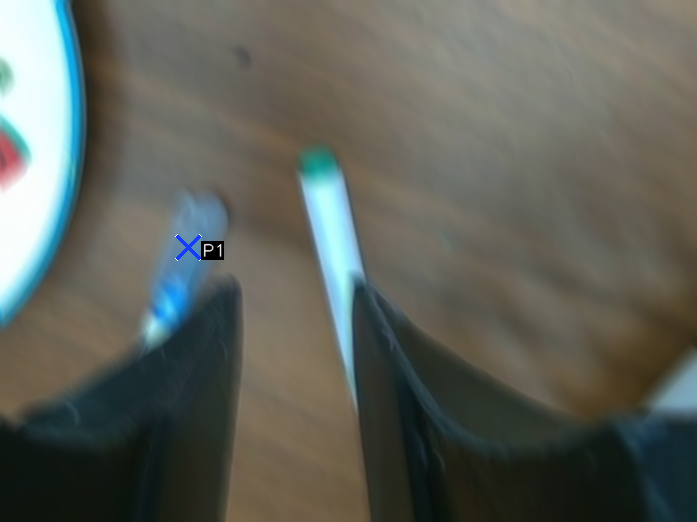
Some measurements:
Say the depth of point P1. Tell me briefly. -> Point P1 appears at a camera distance of 0.211 metres.
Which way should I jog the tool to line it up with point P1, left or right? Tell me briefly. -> With the gripper as reference, point P1 sits to the left.
